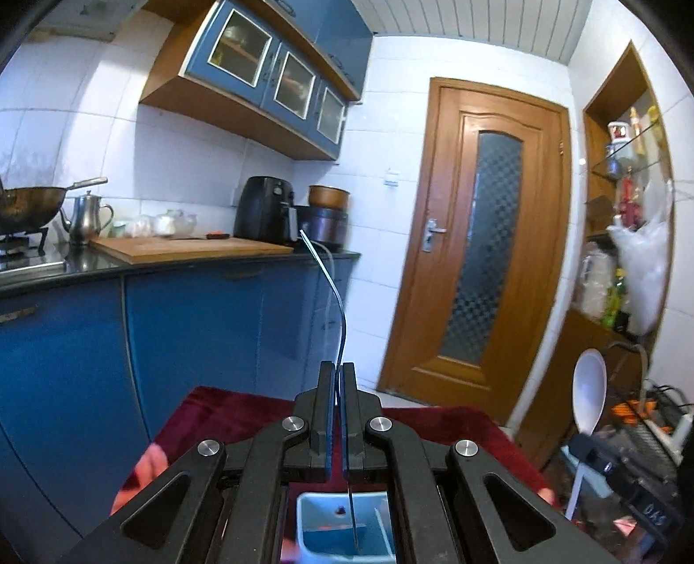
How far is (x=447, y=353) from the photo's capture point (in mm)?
1412

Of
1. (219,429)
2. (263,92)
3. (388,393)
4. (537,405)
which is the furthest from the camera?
(388,393)

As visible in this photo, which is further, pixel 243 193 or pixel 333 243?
pixel 333 243

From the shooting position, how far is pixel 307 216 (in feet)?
4.415

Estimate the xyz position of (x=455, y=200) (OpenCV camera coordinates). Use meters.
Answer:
(0.572, -0.432, 1.314)

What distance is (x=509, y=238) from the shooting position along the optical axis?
123.4 cm

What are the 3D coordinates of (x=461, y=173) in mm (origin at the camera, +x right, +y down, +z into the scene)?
(611, -585, 1285)

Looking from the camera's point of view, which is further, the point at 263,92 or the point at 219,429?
the point at 263,92

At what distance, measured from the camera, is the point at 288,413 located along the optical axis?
0.398 meters

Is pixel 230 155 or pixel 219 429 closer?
pixel 219 429

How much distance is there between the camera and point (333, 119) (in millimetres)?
1337

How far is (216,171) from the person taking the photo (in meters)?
1.086

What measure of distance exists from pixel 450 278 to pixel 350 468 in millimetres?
1418

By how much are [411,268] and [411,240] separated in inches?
5.88

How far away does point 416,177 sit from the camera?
137.7cm

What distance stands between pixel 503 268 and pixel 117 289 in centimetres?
153.8

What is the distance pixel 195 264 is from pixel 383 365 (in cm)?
125.0

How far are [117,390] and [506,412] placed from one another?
1.764 m

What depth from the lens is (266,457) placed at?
5.9cm

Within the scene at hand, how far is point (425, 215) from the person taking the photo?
1.381m

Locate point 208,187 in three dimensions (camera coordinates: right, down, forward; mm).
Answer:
(-623, -437, 1075)

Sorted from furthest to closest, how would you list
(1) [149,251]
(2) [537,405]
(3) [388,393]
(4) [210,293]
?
(3) [388,393] → (2) [537,405] → (4) [210,293] → (1) [149,251]

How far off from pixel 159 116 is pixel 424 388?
188.5cm
